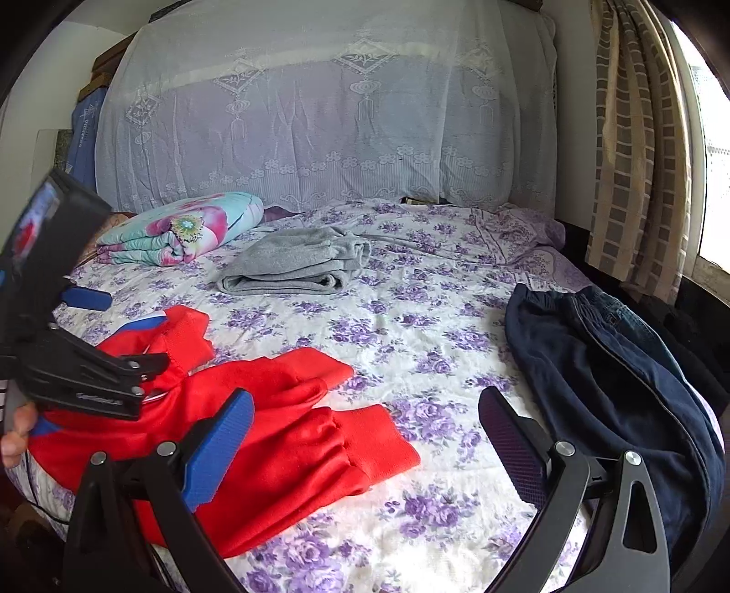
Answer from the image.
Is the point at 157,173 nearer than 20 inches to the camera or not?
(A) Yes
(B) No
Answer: (B) No
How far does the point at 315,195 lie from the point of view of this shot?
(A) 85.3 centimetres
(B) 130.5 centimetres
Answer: (A) 85.3 centimetres
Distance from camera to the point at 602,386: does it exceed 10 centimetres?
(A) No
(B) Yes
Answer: (B) Yes
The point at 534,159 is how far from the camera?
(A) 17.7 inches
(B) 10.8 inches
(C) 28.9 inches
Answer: (C) 28.9 inches
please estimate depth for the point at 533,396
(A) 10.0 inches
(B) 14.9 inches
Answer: (A) 10.0 inches
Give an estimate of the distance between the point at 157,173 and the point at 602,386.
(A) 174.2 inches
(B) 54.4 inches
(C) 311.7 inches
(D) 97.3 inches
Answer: (B) 54.4 inches
